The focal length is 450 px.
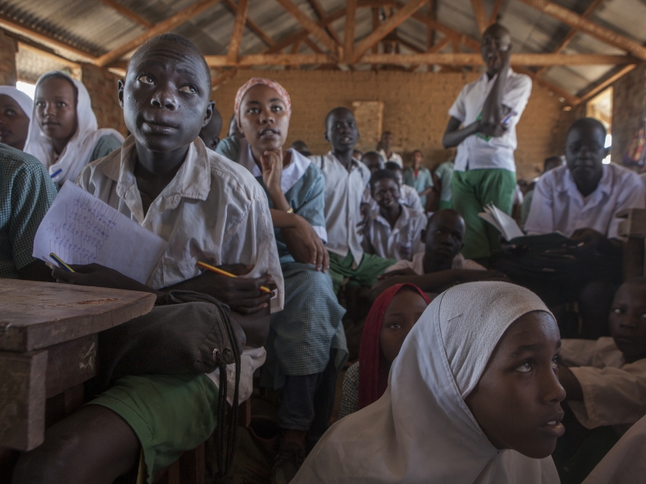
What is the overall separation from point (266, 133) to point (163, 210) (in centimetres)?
80

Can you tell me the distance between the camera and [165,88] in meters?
1.20

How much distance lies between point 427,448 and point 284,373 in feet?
2.42

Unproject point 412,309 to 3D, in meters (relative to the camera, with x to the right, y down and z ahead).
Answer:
(0.31, 0.23, 1.56)

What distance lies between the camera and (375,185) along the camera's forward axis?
3.43 m

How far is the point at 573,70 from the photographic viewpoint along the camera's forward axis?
853cm

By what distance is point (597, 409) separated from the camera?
142cm

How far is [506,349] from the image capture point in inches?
36.4

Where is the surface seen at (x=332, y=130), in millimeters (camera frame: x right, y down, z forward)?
(70, -817, 3296)

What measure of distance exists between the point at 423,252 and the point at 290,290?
115 cm

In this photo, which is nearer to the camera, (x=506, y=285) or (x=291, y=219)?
(x=506, y=285)

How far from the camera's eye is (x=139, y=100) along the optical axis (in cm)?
120

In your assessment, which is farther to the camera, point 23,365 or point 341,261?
point 341,261

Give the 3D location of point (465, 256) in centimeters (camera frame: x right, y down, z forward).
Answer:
(93, 10, 291)

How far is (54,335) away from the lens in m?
0.62

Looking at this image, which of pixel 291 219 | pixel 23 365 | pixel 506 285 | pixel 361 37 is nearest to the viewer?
pixel 23 365

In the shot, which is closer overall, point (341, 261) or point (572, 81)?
point (341, 261)

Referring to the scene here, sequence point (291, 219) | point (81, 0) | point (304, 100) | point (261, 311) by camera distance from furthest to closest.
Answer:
point (304, 100)
point (81, 0)
point (291, 219)
point (261, 311)

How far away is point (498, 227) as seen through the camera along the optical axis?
2.35 meters

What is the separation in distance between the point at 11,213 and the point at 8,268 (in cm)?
15

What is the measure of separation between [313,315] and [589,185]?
6.27 feet

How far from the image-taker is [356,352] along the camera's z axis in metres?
2.30

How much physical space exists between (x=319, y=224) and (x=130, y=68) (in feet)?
3.16
